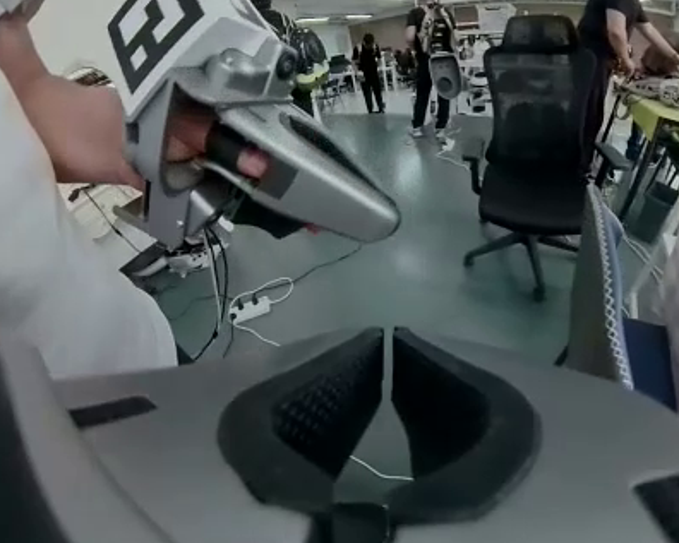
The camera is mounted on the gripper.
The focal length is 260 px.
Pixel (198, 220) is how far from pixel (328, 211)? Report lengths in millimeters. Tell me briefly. The 3D distance between pixel (328, 211) and pixel (198, 220) comes to 84 millimeters.
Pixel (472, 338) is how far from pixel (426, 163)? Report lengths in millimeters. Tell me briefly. The 3D distance between pixel (426, 163) and pixel (472, 338) comes to 1708 millimeters.
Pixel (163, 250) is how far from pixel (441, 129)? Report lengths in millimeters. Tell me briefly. The 3D distance between pixel (441, 129) and pixel (163, 250) comes to 3108 millimeters.
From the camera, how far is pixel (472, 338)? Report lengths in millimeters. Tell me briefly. The z-distance from the camera to pixel (472, 338) is 1009 millimeters.
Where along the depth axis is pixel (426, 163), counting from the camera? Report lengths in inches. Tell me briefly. The distance between the lens and pixel (426, 163) is 83.4 inches.
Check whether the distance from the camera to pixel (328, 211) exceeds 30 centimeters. nope
